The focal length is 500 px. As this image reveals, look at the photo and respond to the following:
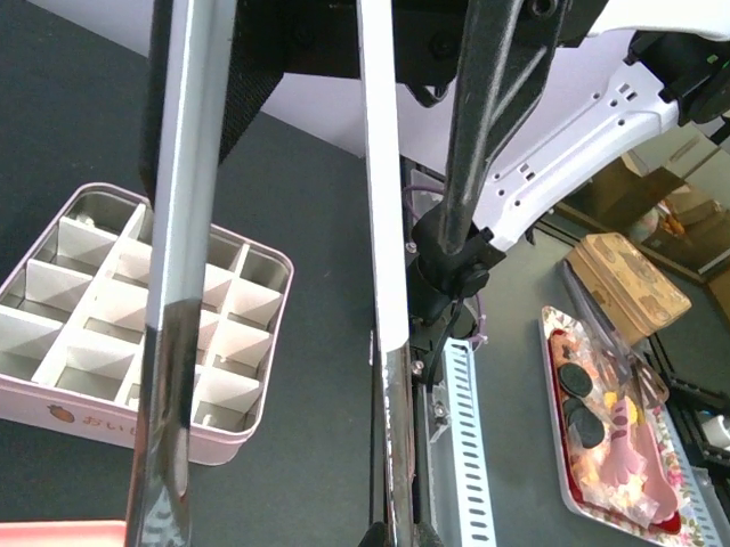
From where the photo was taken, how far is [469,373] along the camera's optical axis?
558 millimetres

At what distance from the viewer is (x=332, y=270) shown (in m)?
0.559

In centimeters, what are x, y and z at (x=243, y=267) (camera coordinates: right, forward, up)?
(-10.8, 45.5, 0.6)

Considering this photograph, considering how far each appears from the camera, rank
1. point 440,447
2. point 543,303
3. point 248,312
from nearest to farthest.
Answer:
point 248,312, point 440,447, point 543,303

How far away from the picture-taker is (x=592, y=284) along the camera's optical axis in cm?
77.3

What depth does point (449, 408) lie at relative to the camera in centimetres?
51.2

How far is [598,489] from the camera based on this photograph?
0.500m

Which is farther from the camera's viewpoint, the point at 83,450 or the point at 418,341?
the point at 418,341

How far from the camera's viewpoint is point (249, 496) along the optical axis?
0.371 meters

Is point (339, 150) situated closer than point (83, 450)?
No

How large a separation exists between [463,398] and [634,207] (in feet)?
9.888

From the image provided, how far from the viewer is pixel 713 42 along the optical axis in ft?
1.221

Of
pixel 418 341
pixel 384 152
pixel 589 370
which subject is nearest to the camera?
pixel 384 152

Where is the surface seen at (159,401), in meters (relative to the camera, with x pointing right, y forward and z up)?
(-0.033, 0.083, -0.021)

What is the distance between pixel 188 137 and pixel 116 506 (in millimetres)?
336

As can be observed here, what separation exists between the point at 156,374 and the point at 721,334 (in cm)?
364.5

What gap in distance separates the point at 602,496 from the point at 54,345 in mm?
511

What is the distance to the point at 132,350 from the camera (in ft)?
1.146

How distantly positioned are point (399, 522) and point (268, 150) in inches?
23.69

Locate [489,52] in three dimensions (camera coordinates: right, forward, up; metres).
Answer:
(0.024, 0.093, 0.042)

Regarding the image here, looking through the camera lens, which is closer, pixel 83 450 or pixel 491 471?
pixel 83 450

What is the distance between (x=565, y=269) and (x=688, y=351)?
2287mm

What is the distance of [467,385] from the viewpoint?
1.782 feet
